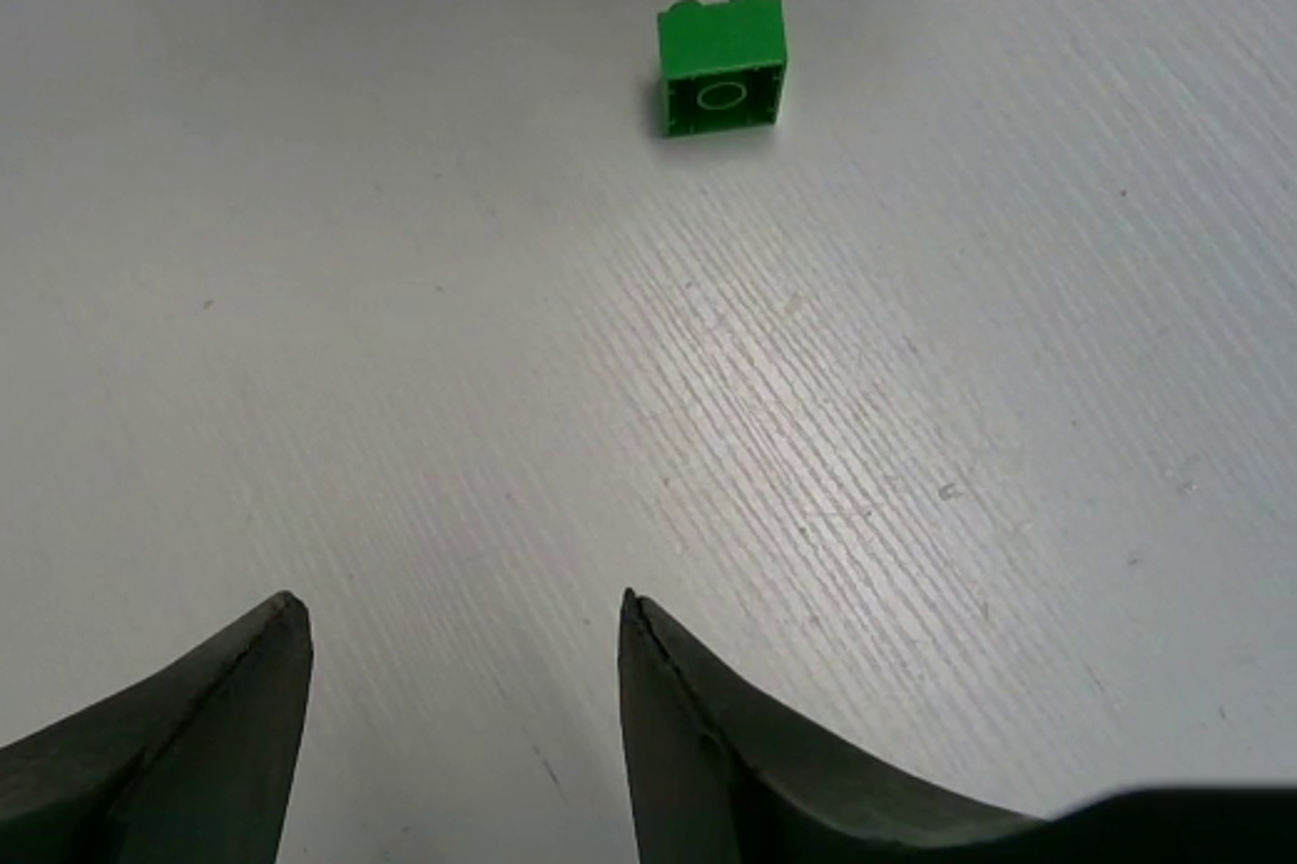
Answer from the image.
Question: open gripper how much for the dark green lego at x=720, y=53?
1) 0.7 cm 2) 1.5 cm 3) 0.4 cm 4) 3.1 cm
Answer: 4

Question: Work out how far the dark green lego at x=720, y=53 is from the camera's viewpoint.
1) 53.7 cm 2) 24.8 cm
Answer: 2

